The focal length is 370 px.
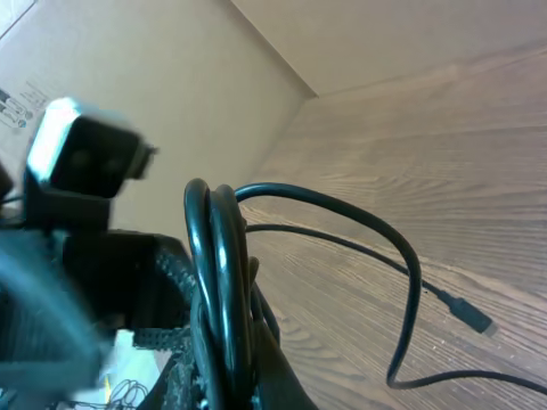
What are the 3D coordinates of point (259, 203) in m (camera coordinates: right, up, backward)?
(-0.037, 0.005, -0.922)

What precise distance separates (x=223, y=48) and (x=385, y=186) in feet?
2.00

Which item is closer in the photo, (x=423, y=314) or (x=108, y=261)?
(x=108, y=261)

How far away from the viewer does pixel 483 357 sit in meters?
0.37

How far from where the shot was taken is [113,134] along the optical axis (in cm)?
18.1

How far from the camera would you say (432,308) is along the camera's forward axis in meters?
0.44

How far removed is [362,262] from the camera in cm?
55.6

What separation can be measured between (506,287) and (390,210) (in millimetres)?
210

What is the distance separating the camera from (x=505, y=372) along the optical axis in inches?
13.84

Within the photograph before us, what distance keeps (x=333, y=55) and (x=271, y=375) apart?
887 millimetres

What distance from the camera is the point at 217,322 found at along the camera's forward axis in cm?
7.4

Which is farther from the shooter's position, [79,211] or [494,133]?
[494,133]

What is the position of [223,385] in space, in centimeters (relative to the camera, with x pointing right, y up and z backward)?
(-0.9, -3.2, -6.4)

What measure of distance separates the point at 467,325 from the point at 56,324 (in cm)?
40.0

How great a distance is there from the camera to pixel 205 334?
7.3cm

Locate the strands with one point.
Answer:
[217, 262]

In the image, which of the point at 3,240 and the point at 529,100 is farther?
the point at 529,100

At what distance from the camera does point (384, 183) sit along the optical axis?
628 mm
